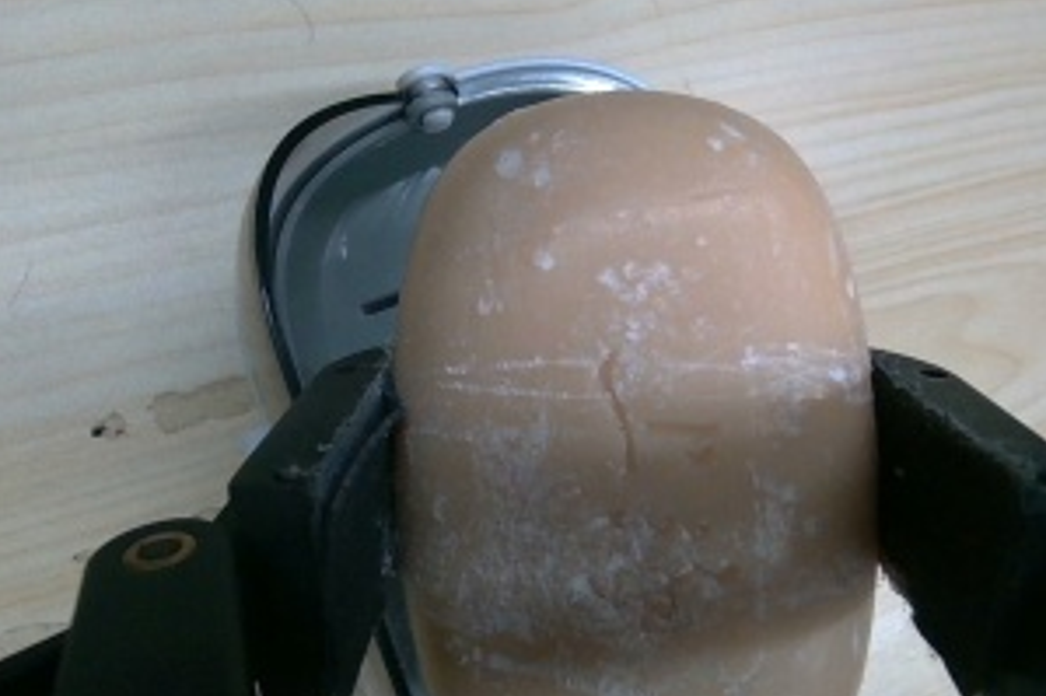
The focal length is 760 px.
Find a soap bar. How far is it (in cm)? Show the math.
Location: (638, 557)
Endpoints: (404, 431), (872, 431)
Span in pixels = 872 - 404 = 468 px
True span ≈ 5.3 cm
Distance from the camera = focal length * true span / span in pixels = 760 * 5.3 / 468 = 8.6 cm
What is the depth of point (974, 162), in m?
0.22
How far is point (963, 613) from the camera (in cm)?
7.5
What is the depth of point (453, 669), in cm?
8.3
